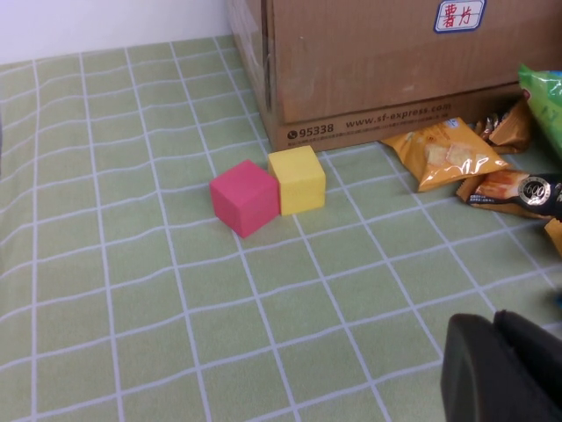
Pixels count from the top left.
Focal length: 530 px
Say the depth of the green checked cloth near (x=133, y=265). Around 15.5 inches.
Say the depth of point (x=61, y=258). Around 15.7 inches.
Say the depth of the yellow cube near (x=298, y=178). Around 15.7 inches.
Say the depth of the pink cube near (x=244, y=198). Around 15.2 inches.
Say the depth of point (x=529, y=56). Around 17.5 inches.
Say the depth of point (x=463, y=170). Around 16.5 inches.
